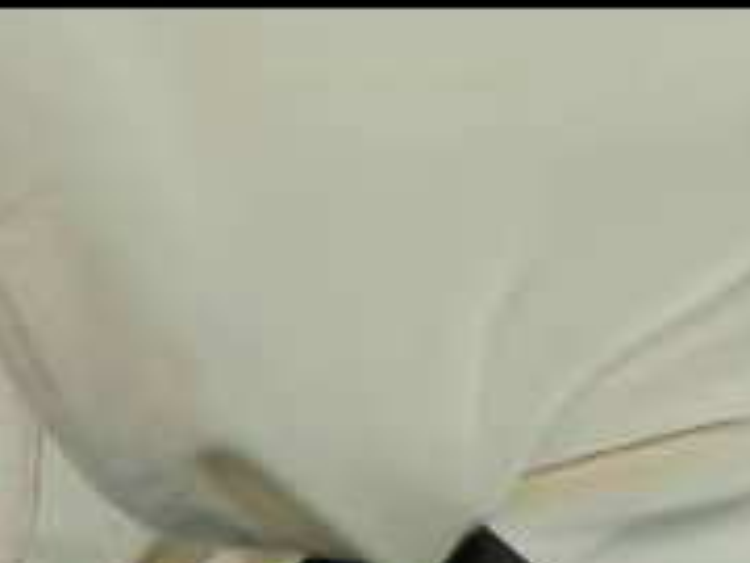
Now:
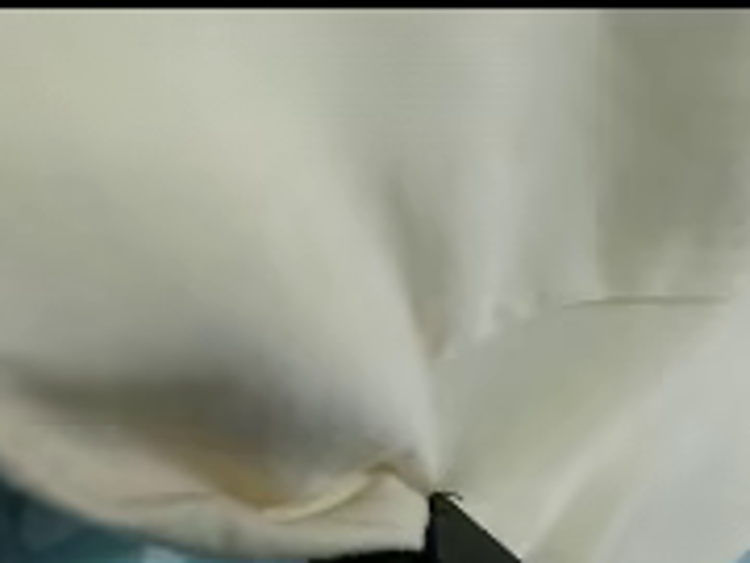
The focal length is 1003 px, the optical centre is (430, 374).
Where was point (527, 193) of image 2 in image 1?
out of view
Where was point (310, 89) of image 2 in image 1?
out of view
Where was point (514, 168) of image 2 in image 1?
out of view
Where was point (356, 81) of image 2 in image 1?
out of view
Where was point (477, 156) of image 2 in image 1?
out of view
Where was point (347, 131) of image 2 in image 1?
out of view
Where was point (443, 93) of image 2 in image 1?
out of view
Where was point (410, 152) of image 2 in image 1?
out of view
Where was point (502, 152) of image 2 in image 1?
out of view
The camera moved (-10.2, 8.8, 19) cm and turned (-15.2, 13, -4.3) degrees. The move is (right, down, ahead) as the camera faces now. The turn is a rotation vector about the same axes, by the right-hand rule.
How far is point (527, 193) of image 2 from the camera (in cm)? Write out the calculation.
Same point in image 1: out of view, so can't triangulate
Depth ≈ 15.3 cm
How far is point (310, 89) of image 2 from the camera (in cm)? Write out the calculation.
Same point in image 1: out of view, so can't triangulate
Depth ≈ 11.6 cm
